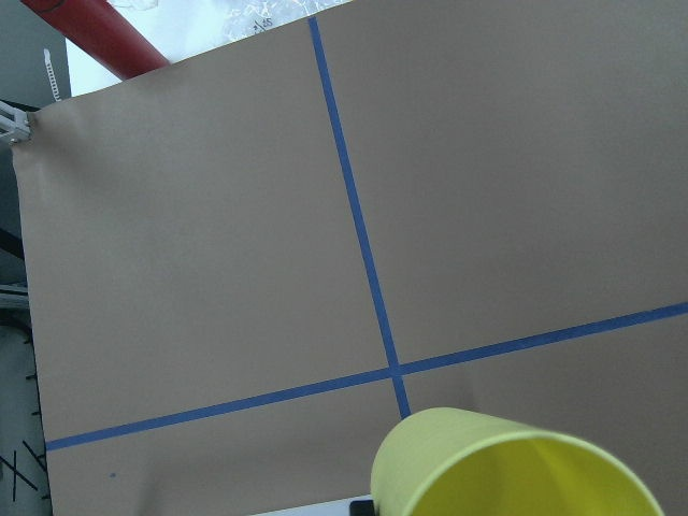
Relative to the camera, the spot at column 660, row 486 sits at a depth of 0.419 m.
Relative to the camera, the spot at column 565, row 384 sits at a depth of 0.447 m.
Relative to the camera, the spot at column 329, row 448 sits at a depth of 0.481 m.
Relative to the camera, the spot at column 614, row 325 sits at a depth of 0.446 m.
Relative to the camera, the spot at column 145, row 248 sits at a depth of 0.554 m.
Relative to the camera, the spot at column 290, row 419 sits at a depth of 0.493 m.
